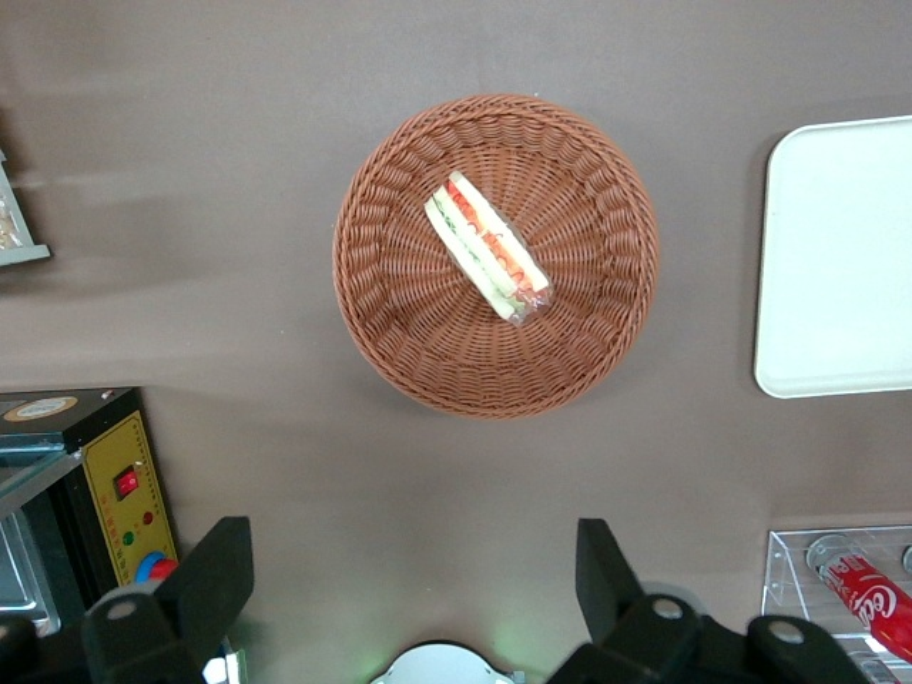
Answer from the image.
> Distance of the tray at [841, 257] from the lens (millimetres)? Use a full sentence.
The distance between the lens and the tray at [841, 257] is 534 mm.
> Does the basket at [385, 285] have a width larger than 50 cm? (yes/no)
no
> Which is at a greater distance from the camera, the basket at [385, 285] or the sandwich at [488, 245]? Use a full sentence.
Checking the basket at [385, 285] against the sandwich at [488, 245], the farther from the camera turns out to be the basket.
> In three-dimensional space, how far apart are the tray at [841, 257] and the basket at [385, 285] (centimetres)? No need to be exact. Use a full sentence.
Taking depth into account, the tray at [841, 257] and the basket at [385, 285] are 45 cm apart.
